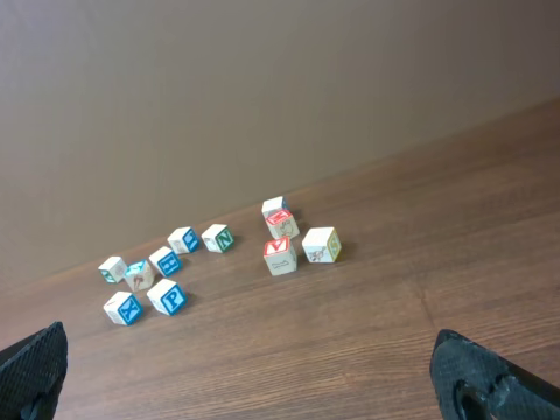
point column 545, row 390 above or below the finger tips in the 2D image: below
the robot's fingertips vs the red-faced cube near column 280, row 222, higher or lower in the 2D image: lower
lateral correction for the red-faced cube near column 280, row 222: right
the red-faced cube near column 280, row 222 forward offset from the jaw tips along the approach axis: 368 millimetres
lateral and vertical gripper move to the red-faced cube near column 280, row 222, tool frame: 37 millimetres to the right / 148 millimetres down
